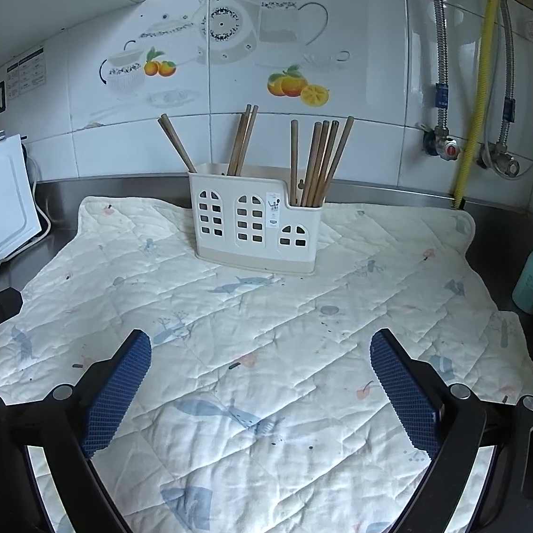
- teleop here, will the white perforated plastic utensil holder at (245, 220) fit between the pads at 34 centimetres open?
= yes
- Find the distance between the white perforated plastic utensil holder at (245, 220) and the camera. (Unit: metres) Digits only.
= 0.405
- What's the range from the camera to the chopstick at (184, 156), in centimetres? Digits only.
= 38.7
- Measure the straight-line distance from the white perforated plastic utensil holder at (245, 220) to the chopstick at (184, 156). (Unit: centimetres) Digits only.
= 12.6
